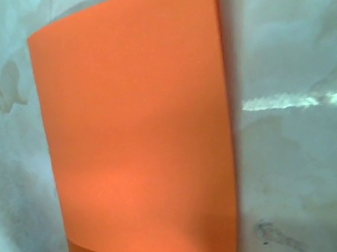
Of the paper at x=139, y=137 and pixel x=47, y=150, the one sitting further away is pixel x=47, y=150.
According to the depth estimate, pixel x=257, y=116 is 3 in from the camera.
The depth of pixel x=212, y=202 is 4 in.
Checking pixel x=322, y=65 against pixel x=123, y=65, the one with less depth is pixel x=322, y=65.
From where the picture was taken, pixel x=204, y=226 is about 4 in away.
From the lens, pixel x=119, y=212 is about 5 in away.
